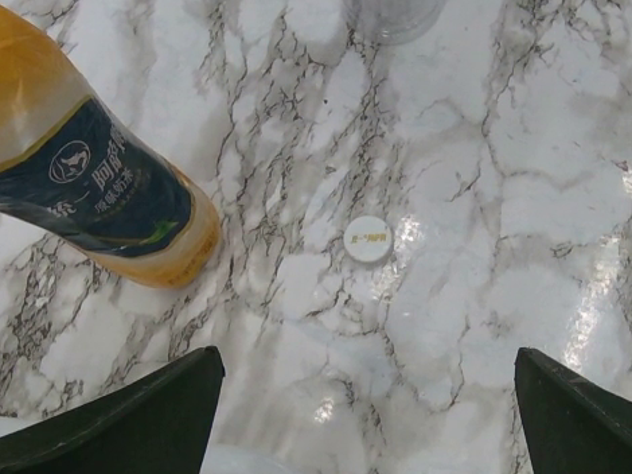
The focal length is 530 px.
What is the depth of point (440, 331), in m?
0.310
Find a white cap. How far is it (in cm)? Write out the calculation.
Pixel: (367, 237)
Endpoints: (343, 239), (391, 239)
Size in the image = 391 - 343 = 48 px
Actual size ~ 2.8 cm
Distance = focal length * actual size / size in the image = 530 * 2.8 / 48 = 30.9 cm
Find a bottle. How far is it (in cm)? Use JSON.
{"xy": [45, 159], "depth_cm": 17.3}
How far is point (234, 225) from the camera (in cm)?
32.6
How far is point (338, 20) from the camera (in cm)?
35.3
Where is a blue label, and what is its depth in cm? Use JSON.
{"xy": [96, 187], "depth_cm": 20.5}
